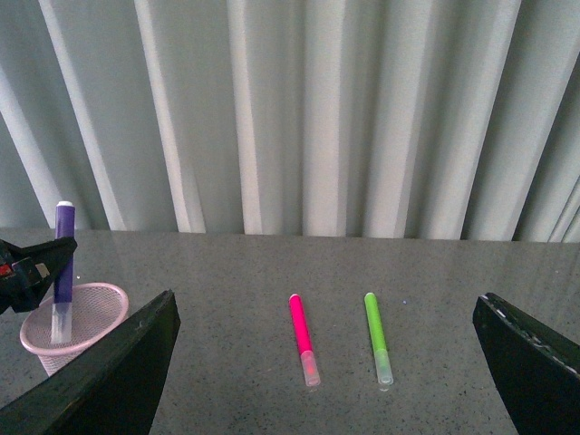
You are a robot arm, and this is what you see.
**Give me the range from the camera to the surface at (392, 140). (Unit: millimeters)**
The surface at (392, 140) lies at roughly 564 mm from the camera.

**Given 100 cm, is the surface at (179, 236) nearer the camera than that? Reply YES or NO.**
YES.

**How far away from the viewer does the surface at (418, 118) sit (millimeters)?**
Relative to the camera, the surface at (418, 118) sits at a depth of 534 mm.

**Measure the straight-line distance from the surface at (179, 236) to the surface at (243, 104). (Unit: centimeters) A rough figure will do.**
From the surface at (179, 236) to the surface at (243, 104) it is 27 cm.

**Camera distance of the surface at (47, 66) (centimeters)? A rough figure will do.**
The distance between the lens and the surface at (47, 66) is 56 cm.

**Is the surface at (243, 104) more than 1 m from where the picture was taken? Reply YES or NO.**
NO.

